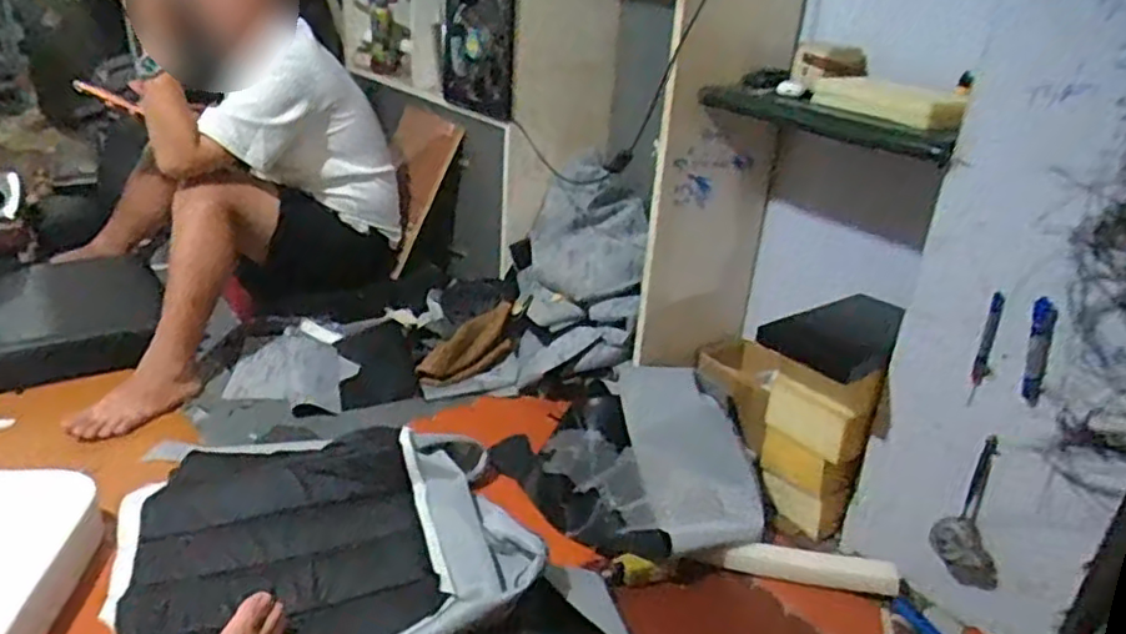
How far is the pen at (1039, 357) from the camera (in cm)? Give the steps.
Opposite edges: (1047, 297), (1031, 406)
Actual size parallel to the image plane ≈ 14.8 cm
Size in the image = √((1047 − 1031)² + (406 − 297)²) = 110 px
Focal length ≈ 760 px
Distance = focal length × actual size ÷ size in the image = 760 × 14.8 ÷ 110 = 102.3 cm
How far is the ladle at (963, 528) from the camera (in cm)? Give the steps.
Opposite edges: (989, 435), (988, 590)
Actual size parallel to the image plane ≈ 22.3 cm
Size in the image = √((989 − 988)² + (590 − 435)²) = 155 px
Distance = focal length × actual size ÷ size in the image = 760 × 22.3 ÷ 155 = 109.3 cm
